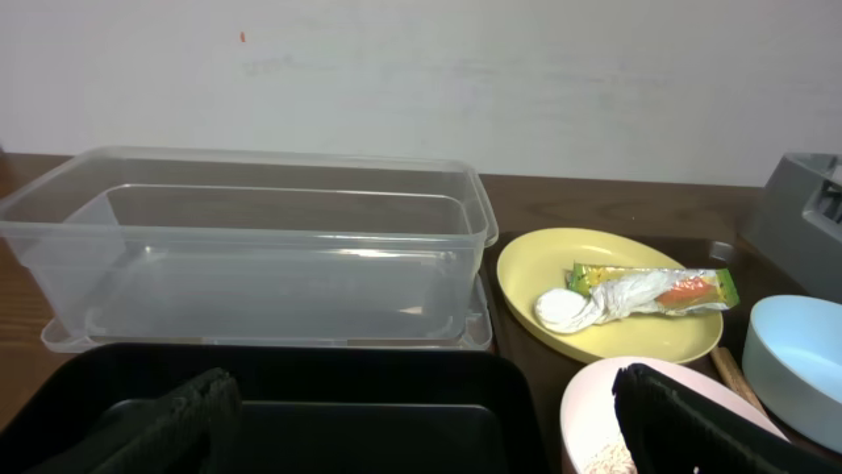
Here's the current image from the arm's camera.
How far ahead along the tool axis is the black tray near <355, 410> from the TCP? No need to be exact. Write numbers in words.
twelve centimetres
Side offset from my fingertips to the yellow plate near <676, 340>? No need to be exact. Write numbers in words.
twenty centimetres right
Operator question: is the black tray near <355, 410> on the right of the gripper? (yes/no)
no
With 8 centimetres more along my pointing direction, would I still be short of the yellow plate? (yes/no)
yes
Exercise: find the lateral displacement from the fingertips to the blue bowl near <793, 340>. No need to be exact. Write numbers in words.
twenty-nine centimetres right
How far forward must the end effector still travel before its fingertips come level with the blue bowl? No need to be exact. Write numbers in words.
nineteen centimetres
